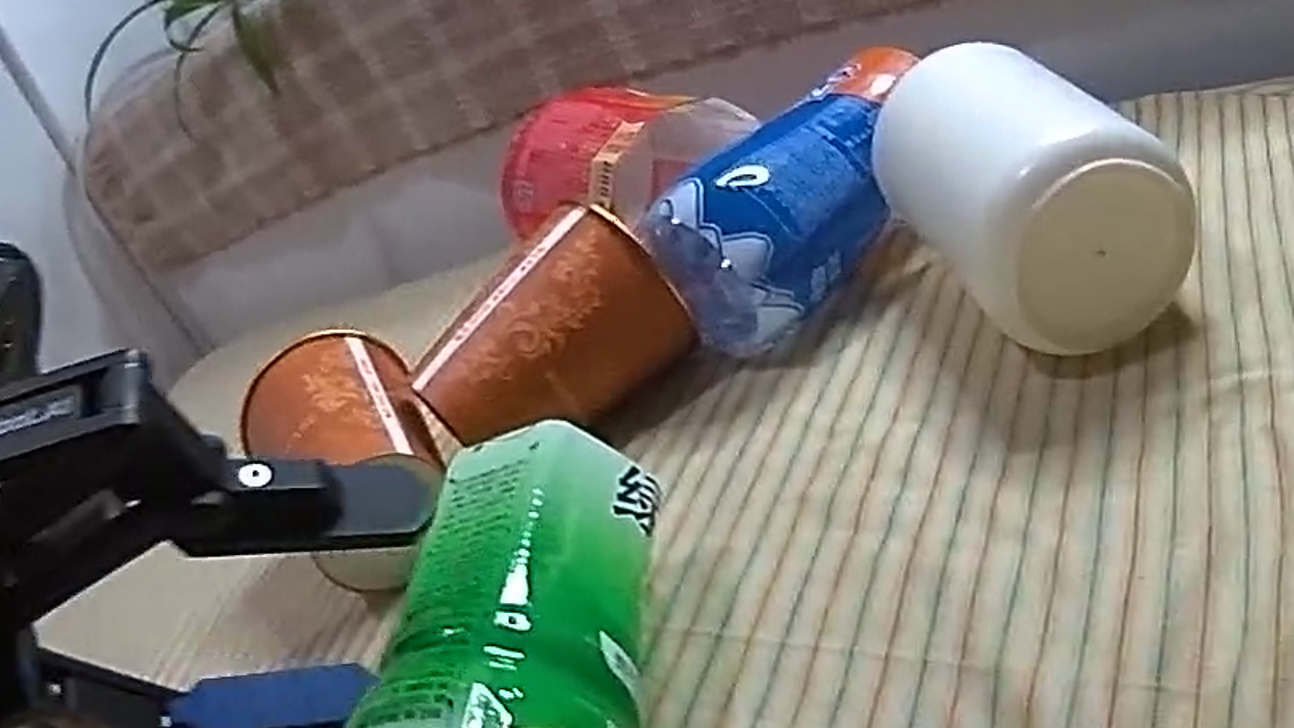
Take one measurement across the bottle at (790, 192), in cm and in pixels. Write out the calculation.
Real size ≈ 6.0 cm
Edge pixels: (751, 132), (847, 281)
Size in pixels = √((847 − 751)² + (281 − 132)²) = 177 px
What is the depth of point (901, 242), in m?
0.359
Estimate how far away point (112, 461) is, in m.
0.139
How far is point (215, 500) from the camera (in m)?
0.161
